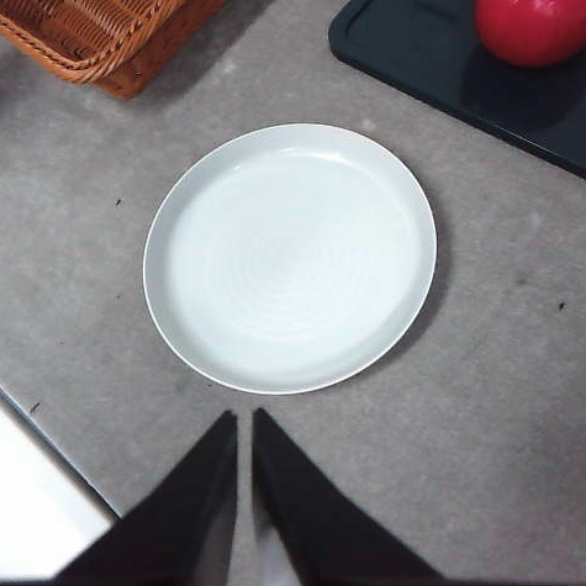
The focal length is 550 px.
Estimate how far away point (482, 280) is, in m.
0.328
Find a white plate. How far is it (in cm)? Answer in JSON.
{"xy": [290, 247], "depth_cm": 36.4}
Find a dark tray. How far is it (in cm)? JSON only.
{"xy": [561, 111], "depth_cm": 34.7}
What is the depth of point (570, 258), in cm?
31.9
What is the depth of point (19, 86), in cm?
48.9
